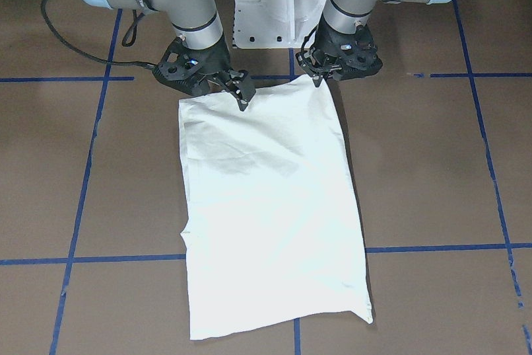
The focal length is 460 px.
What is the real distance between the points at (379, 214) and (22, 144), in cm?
71.5
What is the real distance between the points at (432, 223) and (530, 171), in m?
0.240
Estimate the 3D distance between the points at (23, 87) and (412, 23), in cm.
86.8
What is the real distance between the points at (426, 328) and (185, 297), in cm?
41.9
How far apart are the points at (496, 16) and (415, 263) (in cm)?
67.1
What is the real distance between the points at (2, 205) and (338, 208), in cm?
62.3
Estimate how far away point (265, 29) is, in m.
1.030
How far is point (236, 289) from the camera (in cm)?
79.4
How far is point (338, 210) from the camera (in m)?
0.856
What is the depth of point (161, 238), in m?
0.836
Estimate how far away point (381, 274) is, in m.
0.820
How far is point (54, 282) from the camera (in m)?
0.788
